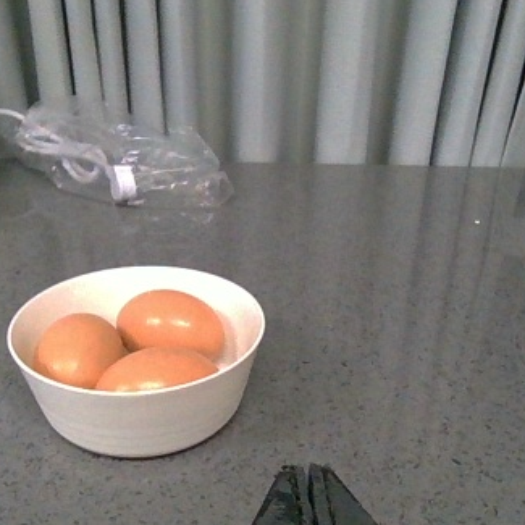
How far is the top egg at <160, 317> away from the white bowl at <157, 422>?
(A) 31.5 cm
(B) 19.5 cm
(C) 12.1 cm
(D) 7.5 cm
(D) 7.5 cm
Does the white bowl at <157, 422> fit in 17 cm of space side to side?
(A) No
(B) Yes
(B) Yes
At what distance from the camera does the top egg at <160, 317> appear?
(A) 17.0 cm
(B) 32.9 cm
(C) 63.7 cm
(B) 32.9 cm
